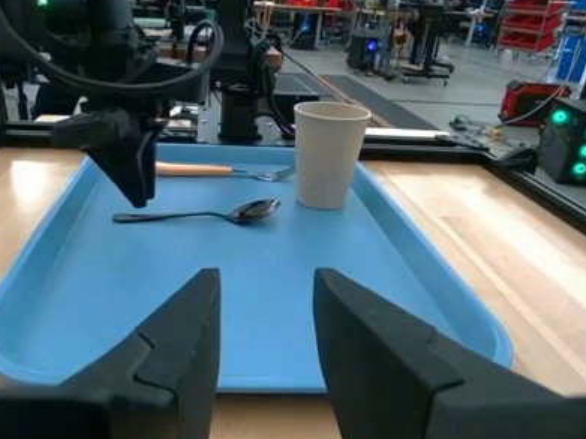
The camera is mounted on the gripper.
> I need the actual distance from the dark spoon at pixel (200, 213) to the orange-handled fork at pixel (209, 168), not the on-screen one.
0.113 meters
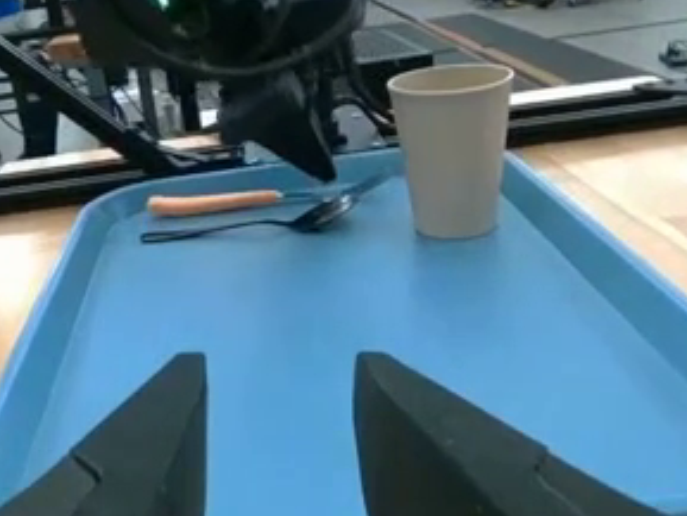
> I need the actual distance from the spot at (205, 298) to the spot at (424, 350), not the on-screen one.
0.150 meters
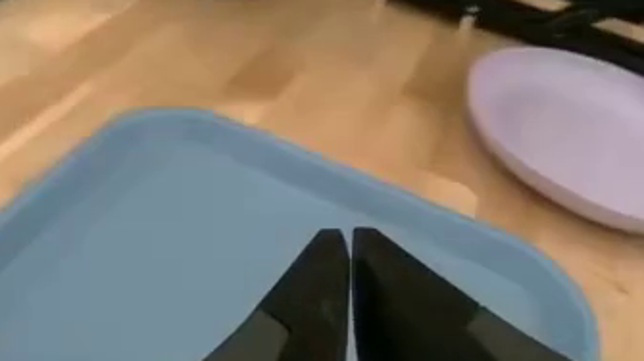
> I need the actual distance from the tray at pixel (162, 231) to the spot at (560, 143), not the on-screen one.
0.393 meters
